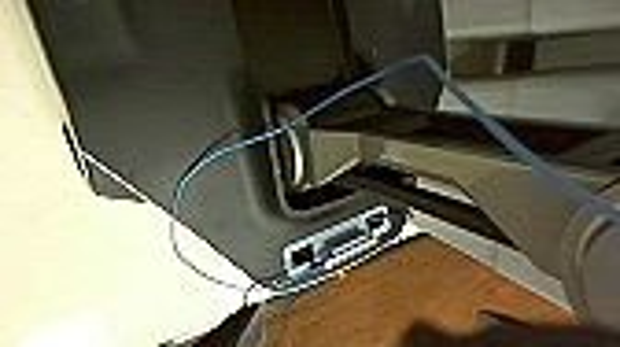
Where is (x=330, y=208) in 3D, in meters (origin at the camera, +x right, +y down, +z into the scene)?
(0.032, 0.056, 0.532)

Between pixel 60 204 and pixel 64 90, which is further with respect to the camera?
pixel 60 204

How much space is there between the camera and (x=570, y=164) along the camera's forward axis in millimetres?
192

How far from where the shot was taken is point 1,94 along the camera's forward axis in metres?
0.582

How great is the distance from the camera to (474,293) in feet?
4.955

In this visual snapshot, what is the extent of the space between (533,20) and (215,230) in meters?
0.780

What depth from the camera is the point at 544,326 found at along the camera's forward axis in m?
0.075

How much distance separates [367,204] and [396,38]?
307mm

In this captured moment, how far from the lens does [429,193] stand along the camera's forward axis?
31.9 centimetres

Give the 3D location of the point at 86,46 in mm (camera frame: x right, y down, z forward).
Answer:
(-260, -149, 390)

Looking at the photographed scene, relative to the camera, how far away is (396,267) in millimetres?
1211

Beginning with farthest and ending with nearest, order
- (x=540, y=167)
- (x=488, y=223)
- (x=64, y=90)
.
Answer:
(x=64, y=90) → (x=488, y=223) → (x=540, y=167)

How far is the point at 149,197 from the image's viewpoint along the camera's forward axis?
43.0cm

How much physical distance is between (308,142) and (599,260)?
0.304m

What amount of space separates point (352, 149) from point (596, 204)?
24.5 cm

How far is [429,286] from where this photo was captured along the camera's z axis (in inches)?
52.46

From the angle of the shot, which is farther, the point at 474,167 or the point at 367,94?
the point at 367,94

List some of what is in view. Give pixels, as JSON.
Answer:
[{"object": "blue cable", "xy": [278, 134]}, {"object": "pale floor", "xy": [57, 230]}]
